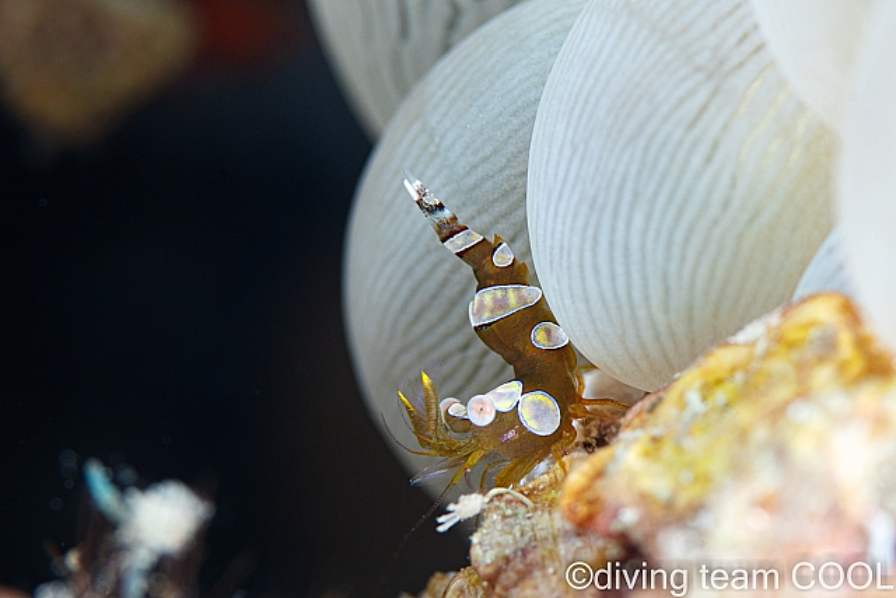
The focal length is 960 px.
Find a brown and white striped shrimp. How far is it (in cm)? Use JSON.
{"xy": [520, 345], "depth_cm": 4.2}
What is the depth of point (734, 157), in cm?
3.6
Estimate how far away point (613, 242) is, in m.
0.037
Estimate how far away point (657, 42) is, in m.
0.037
